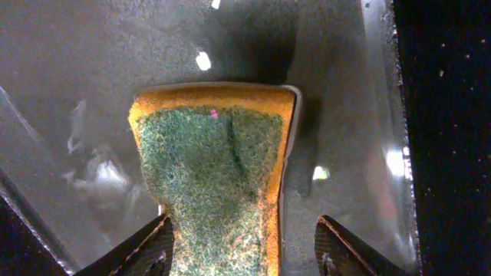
1. Fingertips to the green-topped yellow sponge located at (211, 160): how far (centimeters)? Just the number.
3
